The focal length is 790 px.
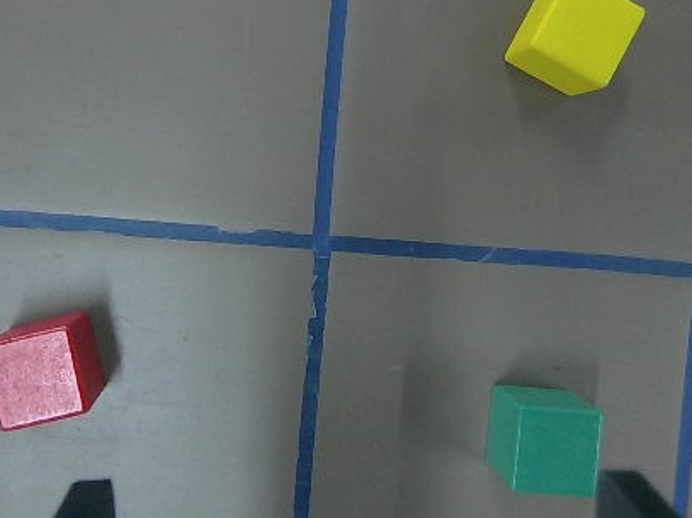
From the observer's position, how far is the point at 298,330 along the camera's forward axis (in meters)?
0.489

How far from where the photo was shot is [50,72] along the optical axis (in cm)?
45.6

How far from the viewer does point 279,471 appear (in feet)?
1.625

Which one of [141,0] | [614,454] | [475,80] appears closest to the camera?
[141,0]

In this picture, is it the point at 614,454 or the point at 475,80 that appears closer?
the point at 475,80

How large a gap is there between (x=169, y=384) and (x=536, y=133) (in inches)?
10.83

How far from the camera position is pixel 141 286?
18.69 inches

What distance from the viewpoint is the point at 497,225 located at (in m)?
0.499

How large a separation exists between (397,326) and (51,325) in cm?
20.6

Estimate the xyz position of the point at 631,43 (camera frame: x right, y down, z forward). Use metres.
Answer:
(0.178, -0.135, 0.499)

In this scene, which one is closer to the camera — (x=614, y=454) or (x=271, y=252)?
(x=271, y=252)

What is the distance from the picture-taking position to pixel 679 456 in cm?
52.6

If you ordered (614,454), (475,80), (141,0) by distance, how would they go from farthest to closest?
(614,454)
(475,80)
(141,0)

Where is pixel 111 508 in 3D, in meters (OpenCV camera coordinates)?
(-0.043, 0.045, 0.144)

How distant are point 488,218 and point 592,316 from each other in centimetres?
9.1

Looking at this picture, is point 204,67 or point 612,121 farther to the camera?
point 612,121

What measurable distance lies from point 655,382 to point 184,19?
1.220 feet

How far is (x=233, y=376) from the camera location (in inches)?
19.16

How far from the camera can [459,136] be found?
0.491 metres

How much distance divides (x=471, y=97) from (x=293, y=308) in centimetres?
17.1

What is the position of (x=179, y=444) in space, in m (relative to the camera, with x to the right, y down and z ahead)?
(-0.103, 0.114, 0.486)

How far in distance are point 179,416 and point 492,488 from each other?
0.201 metres

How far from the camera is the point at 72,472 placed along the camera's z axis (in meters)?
0.480
